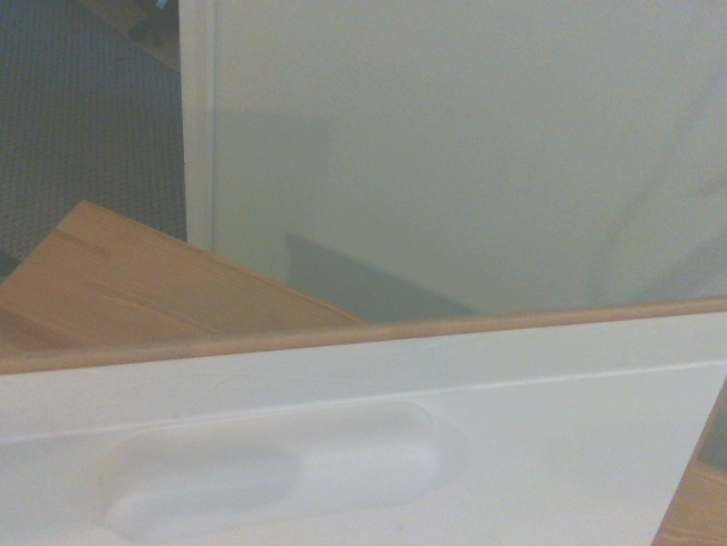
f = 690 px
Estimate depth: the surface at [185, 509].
Maybe 24.9cm.
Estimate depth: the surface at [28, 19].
Maybe 197.0cm.
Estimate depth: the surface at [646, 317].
Maybe 27.5cm.
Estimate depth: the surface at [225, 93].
Maybe 89.5cm.
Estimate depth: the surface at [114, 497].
Maybe 24.4cm.
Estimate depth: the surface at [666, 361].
Maybe 26.7cm.
